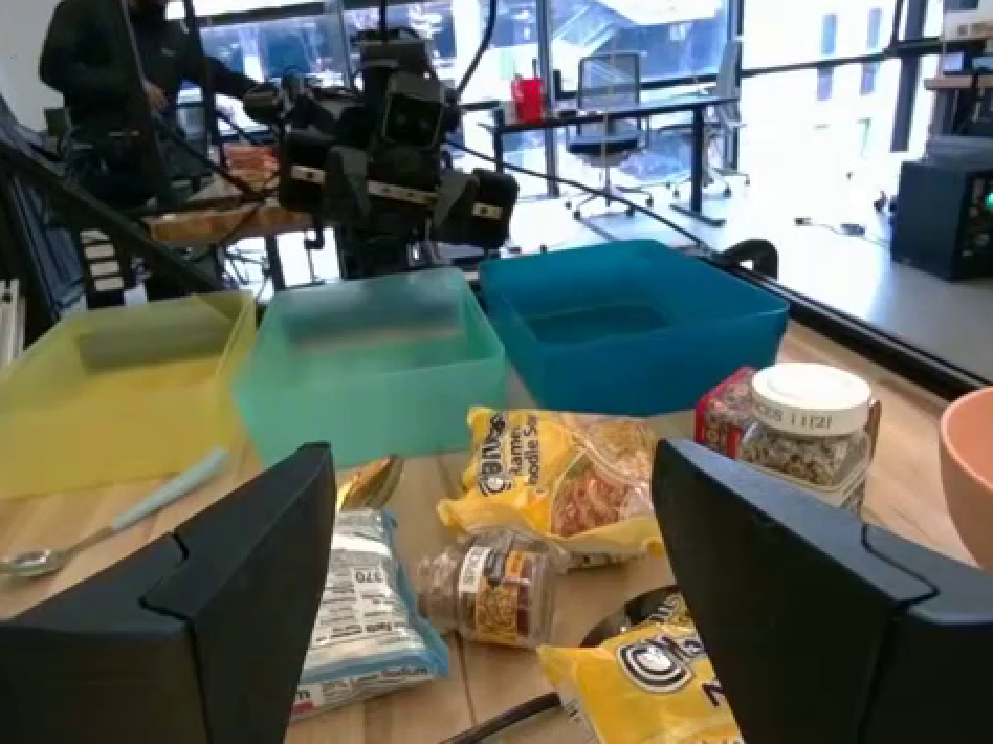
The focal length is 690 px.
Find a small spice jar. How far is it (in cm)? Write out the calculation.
Position in the image: (805, 439)
Edge pixels: (752, 420), (869, 443)
Size in the image = sqrt((869 - 752)^2 + (443 - 420)^2) = 119 px
True size ≈ 4.6 cm
Distance = focal length * true size / size in the image = 690 * 4.6 / 119 = 26.7 cm
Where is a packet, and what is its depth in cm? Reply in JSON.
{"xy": [637, 684], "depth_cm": 20.7}
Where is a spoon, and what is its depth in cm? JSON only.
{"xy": [32, 564], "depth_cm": 39.6}
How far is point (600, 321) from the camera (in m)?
0.676
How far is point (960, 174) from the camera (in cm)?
306.8
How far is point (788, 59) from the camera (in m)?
4.385
